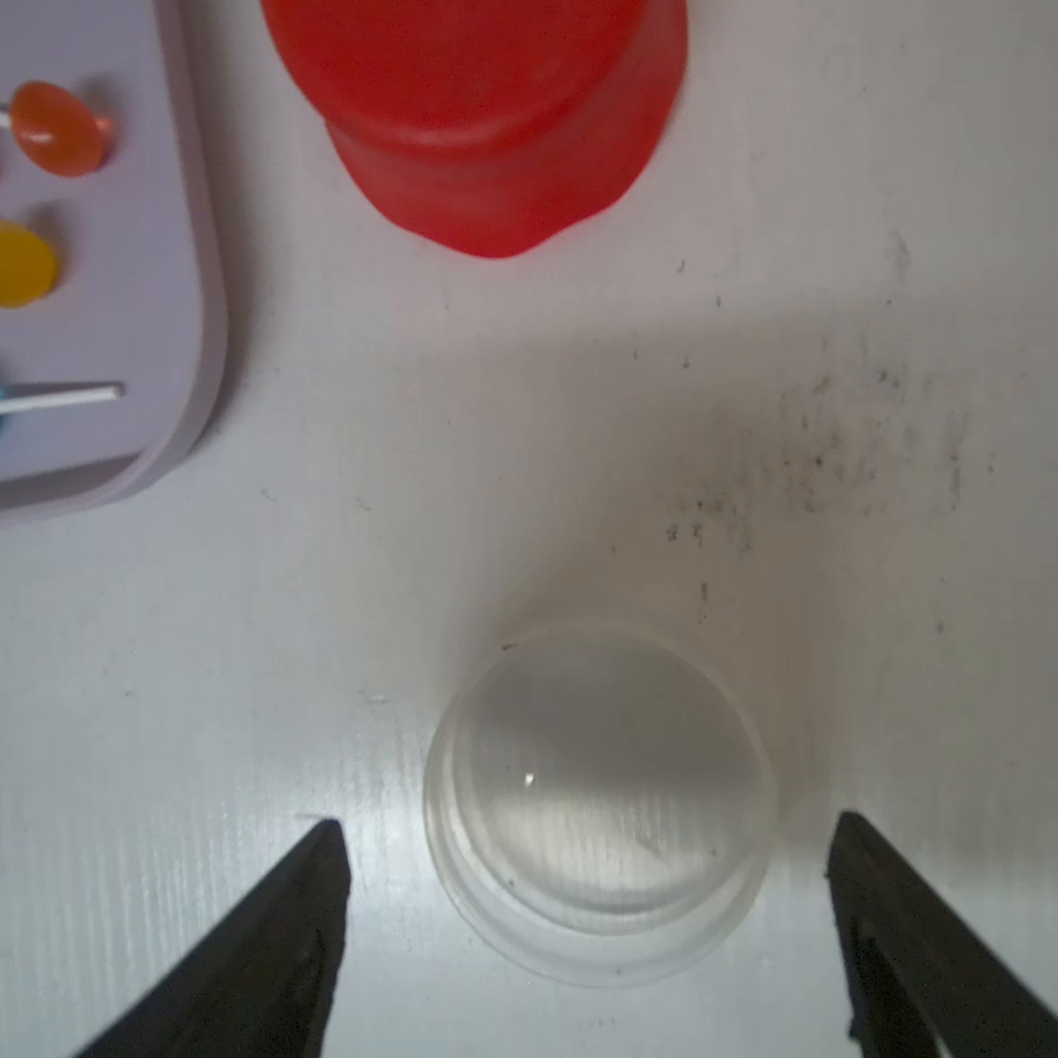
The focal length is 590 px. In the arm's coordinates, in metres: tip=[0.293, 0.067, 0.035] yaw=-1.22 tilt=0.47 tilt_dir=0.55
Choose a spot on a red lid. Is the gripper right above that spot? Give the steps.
Red lid: at (434, 78)
Where the gripper would land: (591, 782)
Offset right in the image ≈ -0.022 m
Offset up in the image ≈ 0.114 m
Image right, in the arm's axes = (cos(yaw), sin(yaw)) = (cos(-1.22), sin(-1.22)) = (0.344, -0.939)
Image up, in the arm's axes = (-sin(yaw), cos(yaw)) = (0.939, 0.344)
Move = offset right × image right + offset up × image up = -0.022 × (0.344, -0.939) + 0.114 × (0.939, 0.344) = (0.099, 0.060) m
Target = tip + move = (0.293, 0.067) + (0.099, 0.060) = (0.392, 0.127) m
Distance to move = √(0.099² + 0.060²) = 0.116 m
Lined up (within 0.02 m)? 0.116 ≥ 0.02, so no
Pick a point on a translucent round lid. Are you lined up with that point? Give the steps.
Translucent round lid: at (599, 777)
Where the gripper would land: (591, 782)
Offset right in the image ≈ 0.002 m
Offset up in the image ≈ 0.002 m
Image right, in the arm's axes = (cos(yaw), sin(yaw)) = (cos(-1.22), sin(-1.22)) = (0.344, -0.939)
Image up, in the arm's axes = (-sin(yaw), cos(yaw)) = (0.939, 0.344)
Move = offset right × image right + offset up × image up = 0.002 × (0.344, -0.939) + 0.002 × (0.939, 0.344) = (0.003, -0.001) m
Target = tip + move = (0.293, 0.067) + (0.003, -0.001) = (0.296, 0.066) m
Distance to move = √(0.003² + (-0.001)²) = 0.003 m
Lined up (within 0.02 m)? 0.003 < 0.02, so yes
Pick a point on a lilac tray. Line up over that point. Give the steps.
Lilac tray: at (129, 321)
Where the gripper would land: (591, 782)
Offset right in the image ≈ -0.099 m
Offset up in the image ≈ 0.090 m
Image right, in the arm's axes = (cos(yaw), sin(yaw)) = (cos(-1.22), sin(-1.22)) = (0.344, -0.939)
Image up, in the arm's axes = (-sin(yaw), cos(yaw)) = (0.939, 0.344)
Move = offset right × image right + offset up × image up = -0.099 × (0.344, -0.939) + 0.090 × (0.939, 0.344) = (0.050, 0.124) m
Target = tip + move = (0.293, 0.067) + (0.050, 0.124) = (0.343, 0.191) m
Distance to move = √(0.050² + 0.124²) = 0.134 m
Lined up before the move (within 0.02 m)? 0.134 ≥ 0.02, so no
